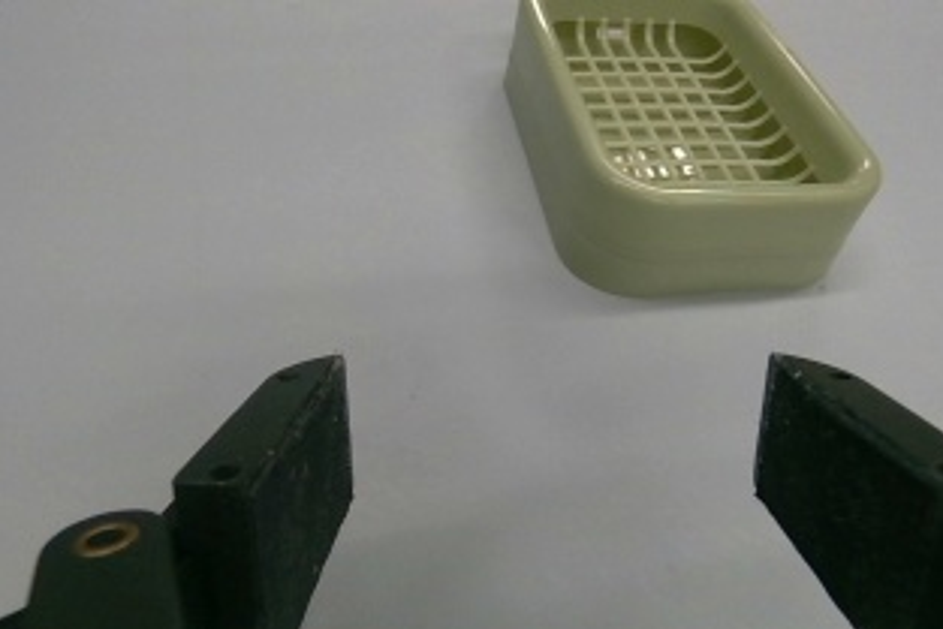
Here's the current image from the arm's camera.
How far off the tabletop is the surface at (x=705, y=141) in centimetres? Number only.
1.6

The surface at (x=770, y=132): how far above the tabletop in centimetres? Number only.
1.6

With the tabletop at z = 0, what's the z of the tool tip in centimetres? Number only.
3.6

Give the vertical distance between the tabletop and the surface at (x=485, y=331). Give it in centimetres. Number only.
0.0

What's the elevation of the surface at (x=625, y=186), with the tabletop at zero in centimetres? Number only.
3.1

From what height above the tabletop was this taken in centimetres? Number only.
13.0

